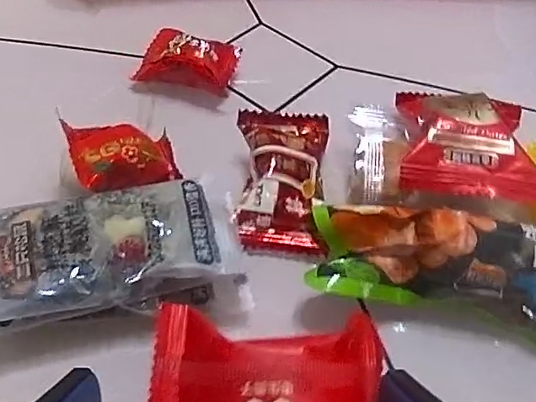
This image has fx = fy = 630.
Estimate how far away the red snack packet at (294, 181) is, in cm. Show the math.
Physical size ≈ 2.6 cm
Endpoints: (249, 180), (321, 183)
Apparent size = sqrt((321 - 249)^2 + (183 - 180)^2) = 72 px
Distance = focal length * physical size / apparent size = 630 * 2.6 / 72 = 22.8 cm
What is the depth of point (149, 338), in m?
0.19
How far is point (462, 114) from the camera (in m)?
0.21
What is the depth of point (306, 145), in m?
0.22
